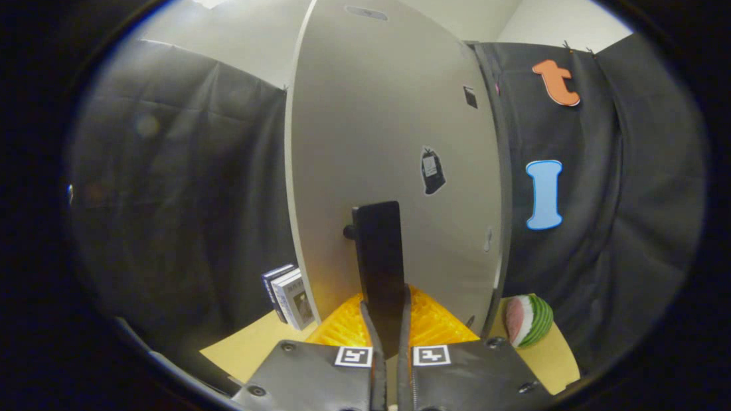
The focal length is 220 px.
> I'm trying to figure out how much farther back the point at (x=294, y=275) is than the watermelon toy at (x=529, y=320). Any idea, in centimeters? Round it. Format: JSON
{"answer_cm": 30}
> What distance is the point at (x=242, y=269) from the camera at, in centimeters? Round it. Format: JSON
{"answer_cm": 85}
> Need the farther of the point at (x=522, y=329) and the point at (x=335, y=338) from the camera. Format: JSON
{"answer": "point at (x=522, y=329)"}
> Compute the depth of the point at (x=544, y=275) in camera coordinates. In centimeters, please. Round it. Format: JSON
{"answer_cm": 64}
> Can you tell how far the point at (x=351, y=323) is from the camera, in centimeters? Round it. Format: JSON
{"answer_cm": 10}
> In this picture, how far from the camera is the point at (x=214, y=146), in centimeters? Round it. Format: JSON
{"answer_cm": 73}
